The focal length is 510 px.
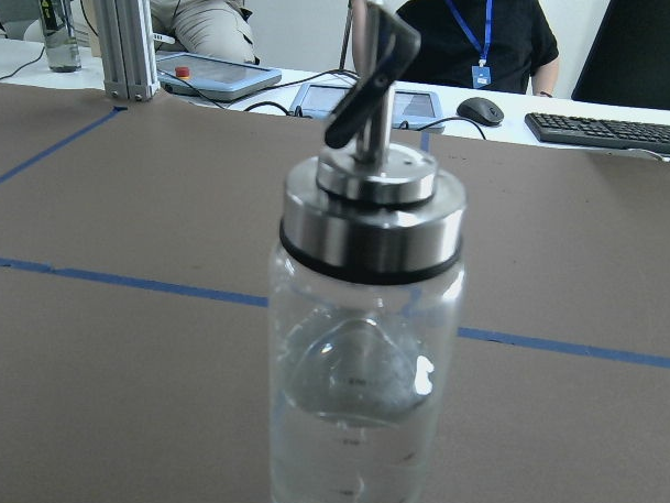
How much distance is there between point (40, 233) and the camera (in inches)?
16.16

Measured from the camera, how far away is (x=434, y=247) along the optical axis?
0.130 metres

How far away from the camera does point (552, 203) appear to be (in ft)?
1.724

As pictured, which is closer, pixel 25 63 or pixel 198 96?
pixel 198 96

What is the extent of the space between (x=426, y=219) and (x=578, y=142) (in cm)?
99.4

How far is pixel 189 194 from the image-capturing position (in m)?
0.486

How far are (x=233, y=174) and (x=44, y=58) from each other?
1039 mm

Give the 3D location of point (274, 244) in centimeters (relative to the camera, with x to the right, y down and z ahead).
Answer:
(-5.0, -0.5, 42.1)

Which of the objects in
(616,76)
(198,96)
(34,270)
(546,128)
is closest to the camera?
(34,270)

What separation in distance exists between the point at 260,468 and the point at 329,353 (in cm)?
13.8

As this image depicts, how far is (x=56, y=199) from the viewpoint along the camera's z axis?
1.507 ft

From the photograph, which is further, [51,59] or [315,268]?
[51,59]

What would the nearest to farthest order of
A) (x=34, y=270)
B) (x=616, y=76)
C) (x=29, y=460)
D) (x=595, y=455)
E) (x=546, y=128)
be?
(x=29, y=460)
(x=595, y=455)
(x=34, y=270)
(x=616, y=76)
(x=546, y=128)

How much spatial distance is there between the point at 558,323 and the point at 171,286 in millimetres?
277

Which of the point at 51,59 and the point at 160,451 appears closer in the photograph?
the point at 160,451

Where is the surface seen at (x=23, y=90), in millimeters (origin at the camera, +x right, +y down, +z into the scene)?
(-436, -225, 715)

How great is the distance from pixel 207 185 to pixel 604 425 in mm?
390

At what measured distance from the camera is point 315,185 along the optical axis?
13.3 centimetres

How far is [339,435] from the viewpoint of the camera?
151 millimetres

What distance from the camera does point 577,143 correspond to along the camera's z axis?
0.989m

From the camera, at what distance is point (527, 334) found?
34.8 centimetres

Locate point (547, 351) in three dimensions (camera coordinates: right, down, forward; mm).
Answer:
(140, 66, 334)

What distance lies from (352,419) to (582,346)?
25.2 cm
